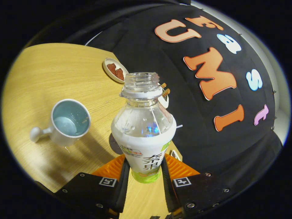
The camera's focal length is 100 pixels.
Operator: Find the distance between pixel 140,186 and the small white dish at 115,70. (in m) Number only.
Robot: 0.685
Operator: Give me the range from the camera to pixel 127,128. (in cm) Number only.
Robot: 7.6
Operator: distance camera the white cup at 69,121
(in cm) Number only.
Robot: 19.9
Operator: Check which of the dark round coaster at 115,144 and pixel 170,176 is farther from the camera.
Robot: dark round coaster at 115,144
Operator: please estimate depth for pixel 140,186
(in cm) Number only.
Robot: 24.7
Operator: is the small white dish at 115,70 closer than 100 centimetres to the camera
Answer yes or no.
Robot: yes
